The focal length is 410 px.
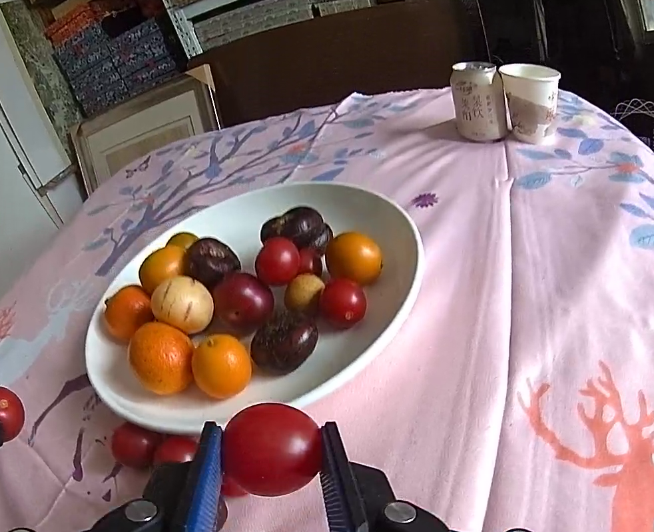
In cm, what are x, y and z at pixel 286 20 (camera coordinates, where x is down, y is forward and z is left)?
(-80.1, 115.4, 10.2)

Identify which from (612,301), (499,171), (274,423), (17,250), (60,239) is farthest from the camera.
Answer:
(17,250)

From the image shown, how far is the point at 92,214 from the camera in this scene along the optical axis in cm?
58.9

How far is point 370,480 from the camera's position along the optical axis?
0.085 meters

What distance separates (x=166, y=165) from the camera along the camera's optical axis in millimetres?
676

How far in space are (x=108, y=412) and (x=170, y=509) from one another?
0.756ft

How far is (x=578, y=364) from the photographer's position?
0.201 m

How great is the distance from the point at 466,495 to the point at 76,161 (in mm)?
1801

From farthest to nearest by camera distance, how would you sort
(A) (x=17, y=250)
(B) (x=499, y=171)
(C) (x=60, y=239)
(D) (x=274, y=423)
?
(A) (x=17, y=250), (C) (x=60, y=239), (B) (x=499, y=171), (D) (x=274, y=423)

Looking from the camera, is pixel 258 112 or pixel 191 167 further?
pixel 258 112

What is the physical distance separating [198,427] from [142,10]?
171.5cm

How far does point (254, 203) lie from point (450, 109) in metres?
0.349

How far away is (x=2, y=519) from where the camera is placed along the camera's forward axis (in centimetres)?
18.3

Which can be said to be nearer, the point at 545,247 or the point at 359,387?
the point at 359,387

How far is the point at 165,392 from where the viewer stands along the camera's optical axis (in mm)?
227

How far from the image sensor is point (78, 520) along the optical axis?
0.183 m

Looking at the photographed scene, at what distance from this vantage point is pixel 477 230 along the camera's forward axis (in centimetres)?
32.2

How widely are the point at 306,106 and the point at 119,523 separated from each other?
132.1 centimetres

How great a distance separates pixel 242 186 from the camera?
0.510 metres

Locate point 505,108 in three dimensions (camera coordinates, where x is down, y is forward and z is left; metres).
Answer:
(-0.195, 0.439, -0.217)

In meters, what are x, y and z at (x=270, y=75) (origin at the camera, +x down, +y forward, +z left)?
(-0.622, 1.218, 0.163)

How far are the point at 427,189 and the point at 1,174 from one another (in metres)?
1.492
